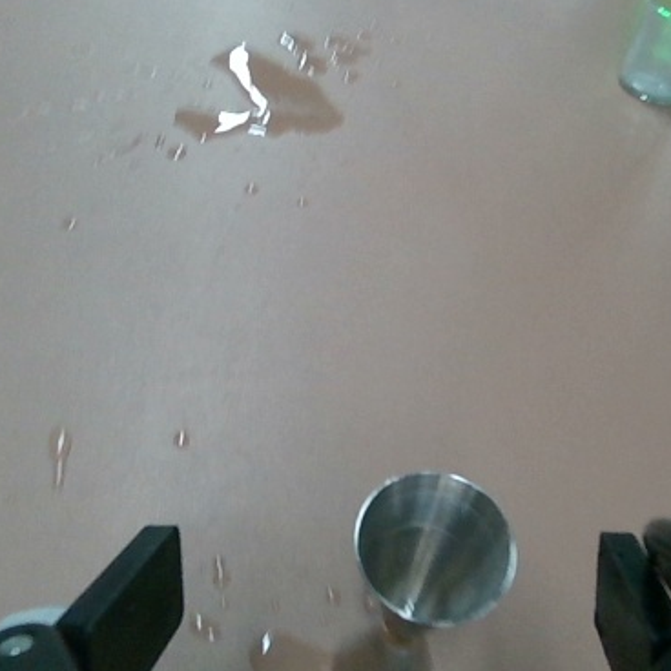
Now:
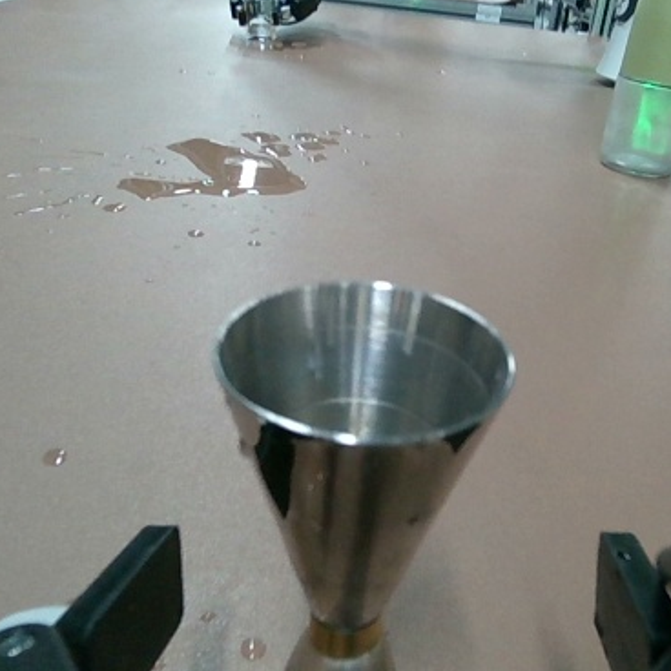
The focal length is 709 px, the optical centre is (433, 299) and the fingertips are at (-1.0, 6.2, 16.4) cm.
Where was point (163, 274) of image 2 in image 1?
[230, 243]
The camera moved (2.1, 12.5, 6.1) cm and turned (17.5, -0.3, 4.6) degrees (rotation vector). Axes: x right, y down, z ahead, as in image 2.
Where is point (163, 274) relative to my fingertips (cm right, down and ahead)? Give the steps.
Match in image 1: (230, 243)
Lens distortion: small
Corrected for the turn = (230, 243) rotated by (-17.5, 0.3, -4.6) degrees = (234, 479)
Parallax in y = 479 - 274 = 205 px
Pixels from centre = 479 - 299 = 180 px
Depth = (focal length * move down - pixels from centre * move ahead) / parallax = (709 * 12.5 - 180 * 6.1) / 205 = (8862.5 - 1098) / 205 = 7764.5 / 205 = 37.9 cm
Right of the camera = (x - centre x) * depth / focal length = (163 - 433) * 37.9 / 709 = -14.4 cm
Down from the camera = (y - centre y) * depth / focal length = (274 - 299) * 37.9 / 709 = -1.3 cm
Offset = (right, down, depth) - fingertips = (-14.4, -1.3, 37.9) - (-1.0, 6.2, 16.4) = (-13.4, -7.5, 21.5) cm
If I closed now, would that point be between the fingertips? no
